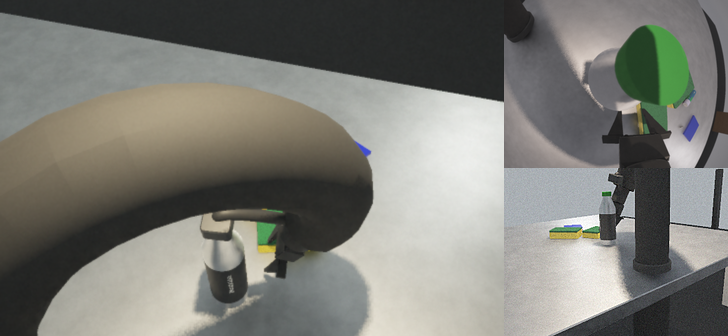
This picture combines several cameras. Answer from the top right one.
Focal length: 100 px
Operator: Depth to the tile at x=691, y=128, please.
Robot: It's roughly 25.0 centimetres from the lens.
Operator: Depth to the bottle at x=640, y=70, please.
Robot: It's roughly 2.8 centimetres from the lens.
Operator: Depth to the sponge at x=655, y=112, please.
Robot: It's roughly 18.8 centimetres from the lens.
Operator: Depth to the battery at x=689, y=98, please.
Robot: It's roughly 23.7 centimetres from the lens.
Operator: Depth to pixel x=680, y=5, please.
Robot: It's roughly 30.5 centimetres from the lens.
Operator: Depth to pixel x=577, y=119, please.
Robot: It's roughly 17.4 centimetres from the lens.
